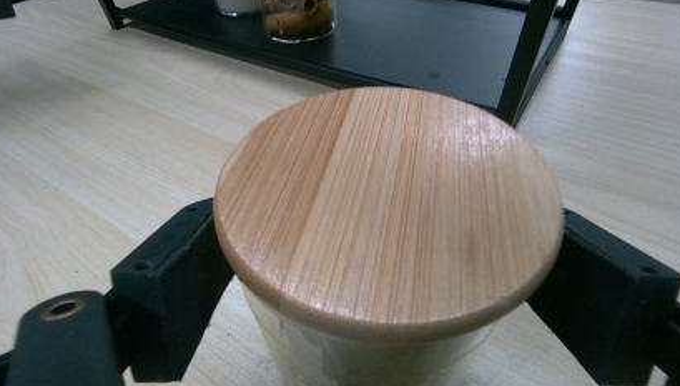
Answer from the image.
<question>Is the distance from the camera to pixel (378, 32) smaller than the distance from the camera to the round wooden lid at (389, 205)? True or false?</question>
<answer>False</answer>
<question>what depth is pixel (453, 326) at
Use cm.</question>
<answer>Somewhere near 5.7 cm.</answer>
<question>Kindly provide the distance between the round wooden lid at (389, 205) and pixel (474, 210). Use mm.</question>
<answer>approx 17 mm</answer>
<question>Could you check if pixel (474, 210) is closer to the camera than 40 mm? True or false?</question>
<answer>False</answer>
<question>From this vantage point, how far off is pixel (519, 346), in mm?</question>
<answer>The depth is 148 mm.</answer>
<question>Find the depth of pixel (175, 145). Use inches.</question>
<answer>Depth: 10.2 in.</answer>
